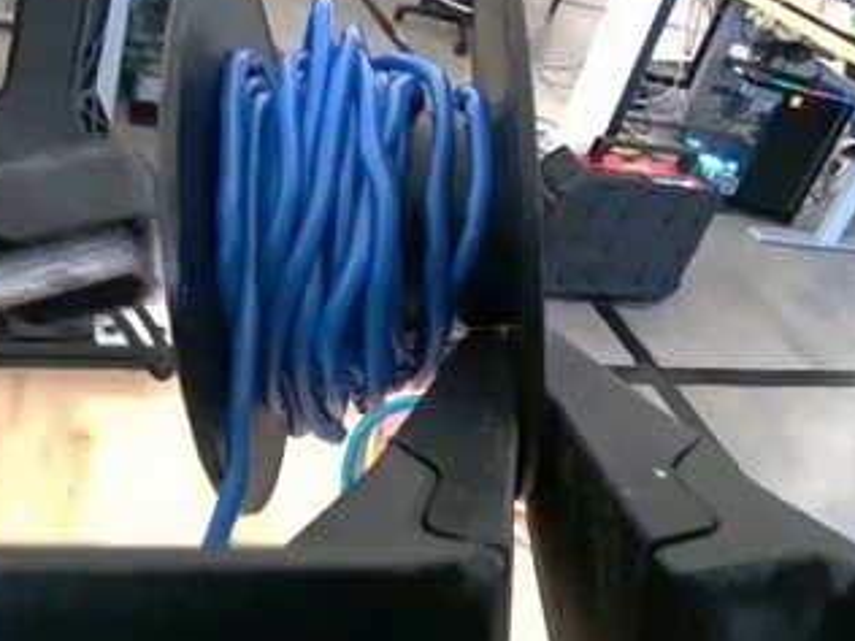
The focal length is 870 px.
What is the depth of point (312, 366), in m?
0.11
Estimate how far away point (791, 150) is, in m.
3.10
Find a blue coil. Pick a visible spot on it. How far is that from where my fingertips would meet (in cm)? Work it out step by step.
Where the fingertips would meet: pixel (518, 367), depth ≈ 10.9 cm
Blue coil: pixel (336, 334), depth ≈ 11.2 cm
Forward = object depth - fingertip depth = 11.2 - 10.9 = 0.3 cm
Right of the fingertips ≈ -2.3 cm
Down from the fingertips ≈ -0.4 cm
Distance = √(forward² + right² + down²) = √(0.3² + (-2.3)² + (-0.4)²) = 2.4 cm
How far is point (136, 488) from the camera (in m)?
0.49
